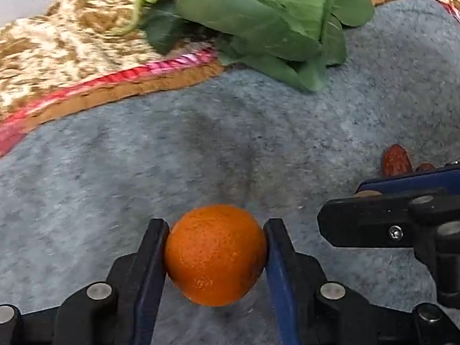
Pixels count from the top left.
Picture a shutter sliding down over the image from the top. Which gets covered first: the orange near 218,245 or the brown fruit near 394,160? The brown fruit.
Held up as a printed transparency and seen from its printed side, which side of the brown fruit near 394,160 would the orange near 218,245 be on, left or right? Left.
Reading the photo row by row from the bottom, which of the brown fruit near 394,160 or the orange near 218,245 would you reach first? The orange.
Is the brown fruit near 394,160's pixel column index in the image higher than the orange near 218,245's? Yes.
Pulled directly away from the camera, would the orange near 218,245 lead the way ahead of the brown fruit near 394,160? No.
